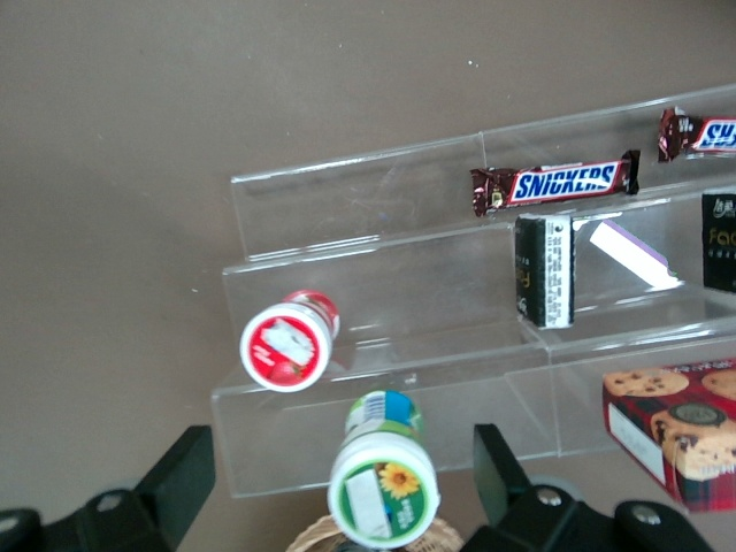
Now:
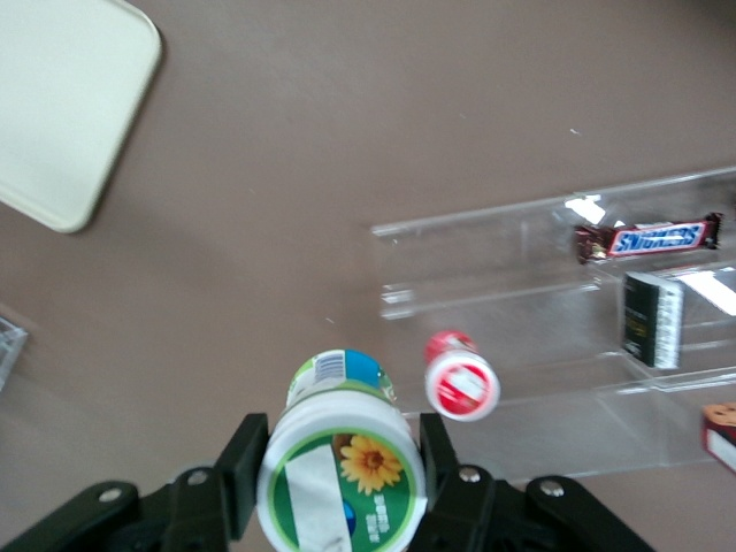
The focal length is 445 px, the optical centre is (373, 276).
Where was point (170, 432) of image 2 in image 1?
[6, 427]
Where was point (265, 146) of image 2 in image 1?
[107, 79]
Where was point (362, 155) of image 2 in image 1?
[223, 90]
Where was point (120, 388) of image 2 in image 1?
out of view
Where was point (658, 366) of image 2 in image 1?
[550, 325]
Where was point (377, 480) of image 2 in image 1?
moved
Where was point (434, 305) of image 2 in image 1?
[312, 269]
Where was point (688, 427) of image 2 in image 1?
[588, 401]
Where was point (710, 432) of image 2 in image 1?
[610, 407]
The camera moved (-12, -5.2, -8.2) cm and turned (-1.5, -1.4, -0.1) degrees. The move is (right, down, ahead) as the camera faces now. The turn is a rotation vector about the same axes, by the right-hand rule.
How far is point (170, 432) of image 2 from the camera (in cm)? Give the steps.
In image 1: (6, 427)
Lens distortion: small
With the camera's turn undone = (6, 427) rotated by (1.5, 1.4, 0.1) degrees = (27, 411)
Shift in x = 27 - 170 = -143 px
Pixels from centre = 27 - 373 = -346 px
Depth = (focal length * move right - pixels from centre * move ahead) / shift = (445 * (-12) - (-346) * (-8.2)) / (-143) = (-5340 - 2837.2) / (-143) = -8177.2 / (-143) = 57.2 cm
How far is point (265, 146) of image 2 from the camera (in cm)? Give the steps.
In image 1: (107, 79)
Lens distortion: small
With the camera's turn undone = (107, 79) rotated by (1.5, 1.4, 0.1) degrees = (119, 67)
Shift in x = 119 - 265 = -146 px
Pixels from centre = 119 - 373 = -254 px
Depth = (focal length * move right - pixels from centre * move ahead) / shift = (445 * (-12) - (-254) * (-8.2)) / (-146) = (-5340 - 2082.8) / (-146) = -7422.8 / (-146) = 50.8 cm
